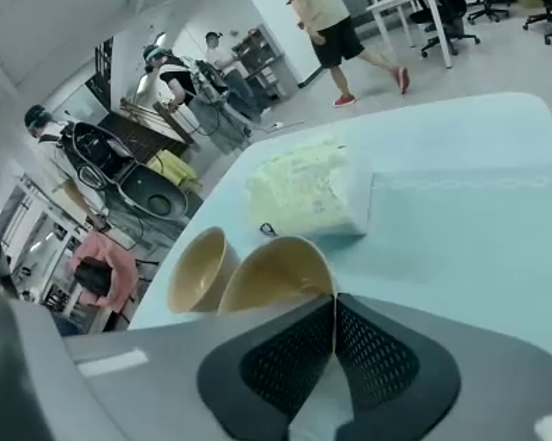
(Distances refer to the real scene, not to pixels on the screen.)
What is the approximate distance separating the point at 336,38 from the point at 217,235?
1.841 m

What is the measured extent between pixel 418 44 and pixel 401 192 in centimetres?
333.5

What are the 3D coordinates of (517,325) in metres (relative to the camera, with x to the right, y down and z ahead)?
(0.148, 0.079, 0.075)

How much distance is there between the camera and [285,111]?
3065 mm

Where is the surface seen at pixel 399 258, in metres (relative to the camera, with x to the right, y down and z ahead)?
(0.105, 0.036, 0.163)

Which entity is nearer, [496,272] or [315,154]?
[496,272]

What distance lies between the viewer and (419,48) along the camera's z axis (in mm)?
1724

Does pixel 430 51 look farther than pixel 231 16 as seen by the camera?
No

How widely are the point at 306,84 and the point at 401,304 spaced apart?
409.0 centimetres

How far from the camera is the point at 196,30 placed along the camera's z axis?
339.4 centimetres

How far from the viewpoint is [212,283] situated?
237 mm

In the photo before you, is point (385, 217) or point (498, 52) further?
point (498, 52)

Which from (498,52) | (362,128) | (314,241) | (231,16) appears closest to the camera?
(314,241)

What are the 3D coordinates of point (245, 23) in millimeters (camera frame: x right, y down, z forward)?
(-754, -3279, 2815)

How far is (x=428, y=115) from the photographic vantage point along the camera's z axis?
21.9 centimetres

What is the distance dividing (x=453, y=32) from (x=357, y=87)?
4.352ft

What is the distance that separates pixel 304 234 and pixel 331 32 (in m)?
1.840

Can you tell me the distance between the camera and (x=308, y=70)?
130.59 inches

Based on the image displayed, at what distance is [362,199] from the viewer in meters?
0.200

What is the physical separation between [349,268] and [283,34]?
418.0cm

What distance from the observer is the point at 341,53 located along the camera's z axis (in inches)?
55.72

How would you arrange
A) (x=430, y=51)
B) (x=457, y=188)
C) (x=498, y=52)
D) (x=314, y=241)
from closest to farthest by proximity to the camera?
(x=457, y=188) < (x=314, y=241) < (x=498, y=52) < (x=430, y=51)

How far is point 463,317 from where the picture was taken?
106 millimetres
